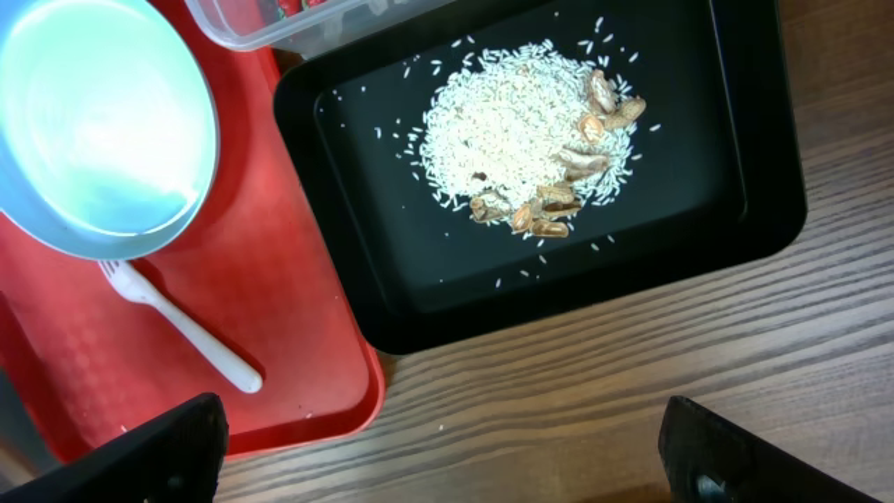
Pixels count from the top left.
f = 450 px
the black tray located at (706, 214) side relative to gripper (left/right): Right
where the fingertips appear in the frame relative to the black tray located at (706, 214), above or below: Below
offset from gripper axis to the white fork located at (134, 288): Left by 23cm, down by 9cm
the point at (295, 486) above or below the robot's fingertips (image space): Below
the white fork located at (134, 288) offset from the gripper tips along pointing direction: 22cm
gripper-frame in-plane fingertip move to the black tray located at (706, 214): Right by 17cm, down by 3cm
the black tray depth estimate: 29cm
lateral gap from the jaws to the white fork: Left by 23cm
